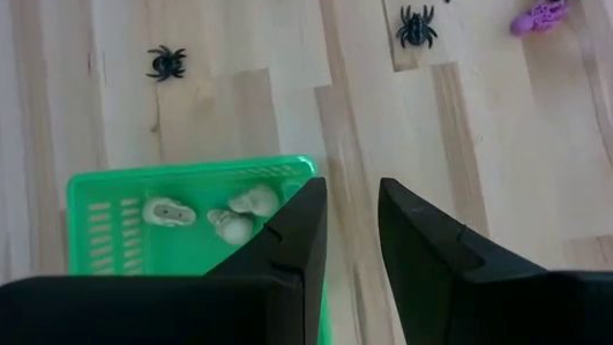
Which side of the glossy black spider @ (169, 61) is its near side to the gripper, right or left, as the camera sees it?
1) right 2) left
1) right
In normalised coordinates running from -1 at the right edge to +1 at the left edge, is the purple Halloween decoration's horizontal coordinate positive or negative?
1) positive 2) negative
2) negative
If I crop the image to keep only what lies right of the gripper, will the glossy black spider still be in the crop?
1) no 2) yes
1) no
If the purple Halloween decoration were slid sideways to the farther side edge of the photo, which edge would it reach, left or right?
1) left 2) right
1) left
